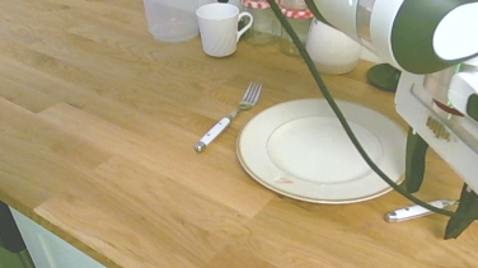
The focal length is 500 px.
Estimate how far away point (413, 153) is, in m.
0.601
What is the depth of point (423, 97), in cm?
54.9
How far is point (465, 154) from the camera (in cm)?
49.3
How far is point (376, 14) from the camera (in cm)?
38.1
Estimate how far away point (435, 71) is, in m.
0.393
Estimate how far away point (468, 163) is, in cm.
49.2
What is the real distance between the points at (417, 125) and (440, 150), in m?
0.048
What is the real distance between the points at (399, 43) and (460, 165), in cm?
18.7
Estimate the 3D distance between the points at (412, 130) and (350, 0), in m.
0.233
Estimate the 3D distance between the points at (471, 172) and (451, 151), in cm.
3.3
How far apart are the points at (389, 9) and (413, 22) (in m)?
0.022
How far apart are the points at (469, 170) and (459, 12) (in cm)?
18.7
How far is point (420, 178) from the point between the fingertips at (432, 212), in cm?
4.6
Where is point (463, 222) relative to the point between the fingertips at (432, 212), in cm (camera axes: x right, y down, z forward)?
1.3, 0.6, -6.2
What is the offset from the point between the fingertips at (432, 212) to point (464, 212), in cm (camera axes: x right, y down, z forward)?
0.7, -0.7, -7.9
